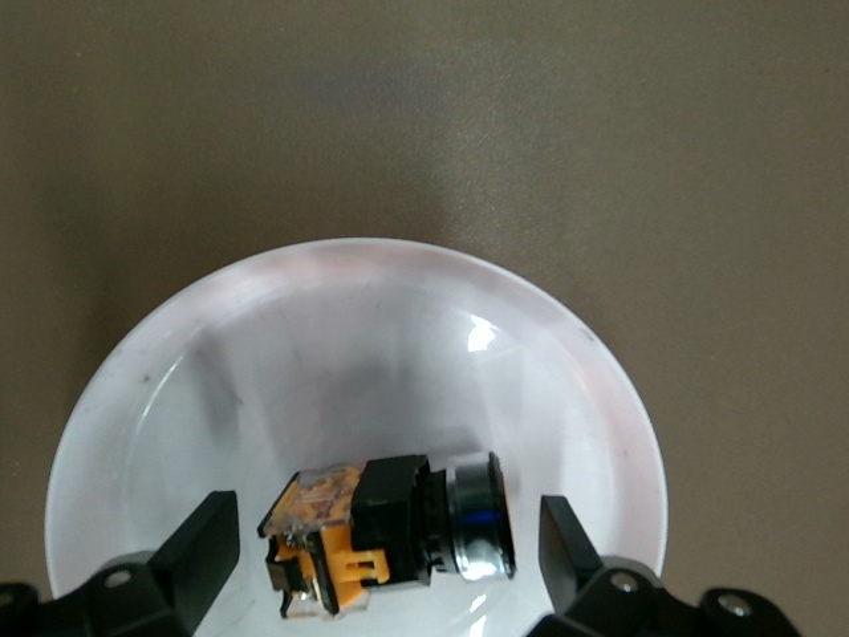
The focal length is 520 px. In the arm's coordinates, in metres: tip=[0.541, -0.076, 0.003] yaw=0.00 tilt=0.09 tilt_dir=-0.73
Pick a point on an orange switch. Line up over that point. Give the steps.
Orange switch: at (386, 538)
Going straight down, the gripper lands at: (393, 507)
Offset right in the picture ≈ -0.002 m
Offset up in the picture ≈ 0.009 m (measured parallel to the ground, though from here the point appears below the landing spot)
Picture right, in the arm's axes = (cos(yaw), sin(yaw)) = (cos(0.00), sin(0.00)) = (1.000, 0.000)
Picture up, in the arm's axes = (-sin(yaw), cos(yaw)) = (0.000, 1.000)
Move = offset right × picture right + offset up × picture up = -0.002 × (1.000, 0.000) + 0.009 × (0.000, 1.000) = (-0.002, 0.009) m
Target = tip + move = (0.541, -0.076) + (-0.002, 0.009) = (0.539, -0.067) m
Distance to move = √((-0.002)² + 0.009²) = 0.009 m
Lined up to begin with (within 0.02 m)? 0.009 < 0.02, so yes
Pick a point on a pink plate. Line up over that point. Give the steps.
Pink plate: at (360, 305)
Going straight down, the gripper lands at: (393, 507)
Offset right in the picture ≈ -0.008 m
Offset up in the picture ≈ 0.064 m
Picture right, in the arm's axes = (cos(yaw), sin(yaw)) = (cos(0.00), sin(0.00)) = (1.000, 0.000)
Picture up, in the arm's axes = (-sin(yaw), cos(yaw)) = (0.000, 1.000)
Move = offset right × picture right + offset up × picture up = -0.008 × (1.000, 0.000) + 0.064 × (0.000, 1.000) = (-0.008, 0.064) m
Target = tip + move = (0.541, -0.076) + (-0.008, 0.064) = (0.533, -0.012) m
Distance to move = √((-0.008)² + 0.064²) = 0.064 m
Lined up to begin with (within 0.02 m)? 0.064 ≥ 0.02, so no
